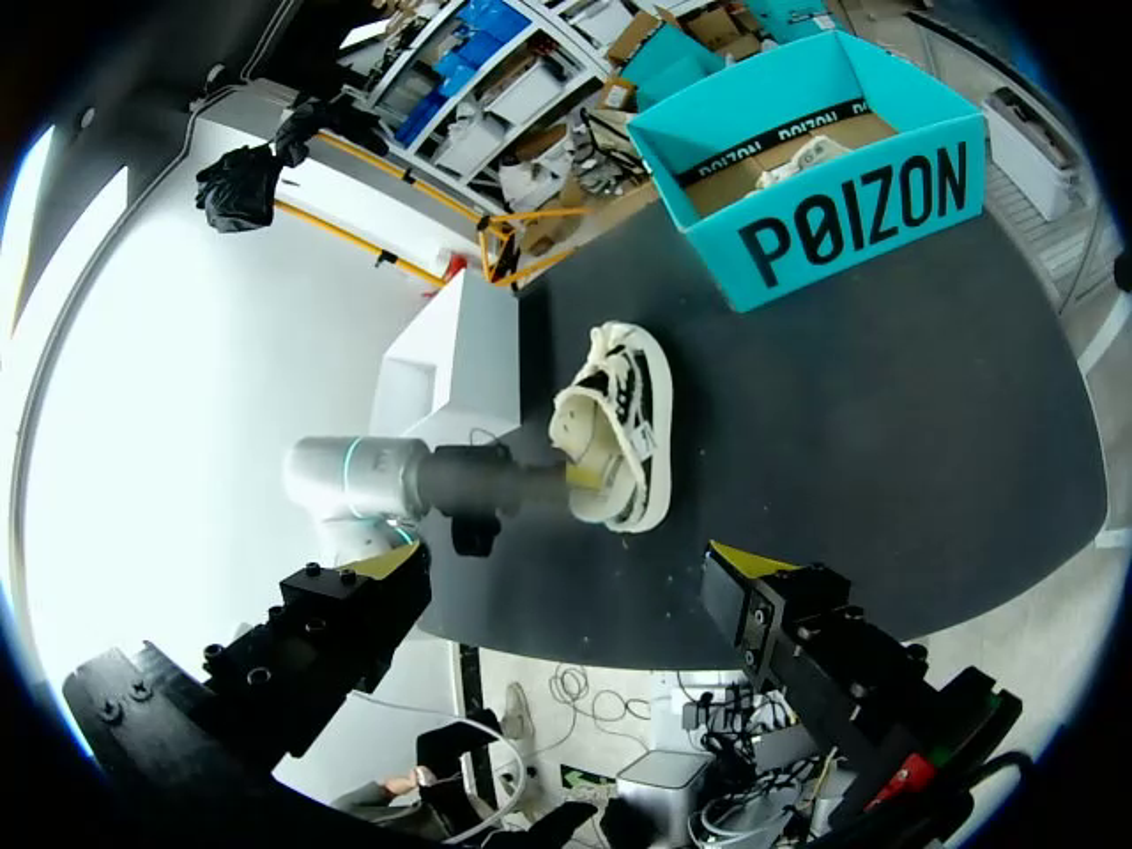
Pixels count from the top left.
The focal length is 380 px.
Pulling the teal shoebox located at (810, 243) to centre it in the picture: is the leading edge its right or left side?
Left
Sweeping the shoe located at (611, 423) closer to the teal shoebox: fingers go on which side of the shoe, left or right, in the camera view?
Left
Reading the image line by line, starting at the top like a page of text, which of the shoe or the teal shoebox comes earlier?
The teal shoebox
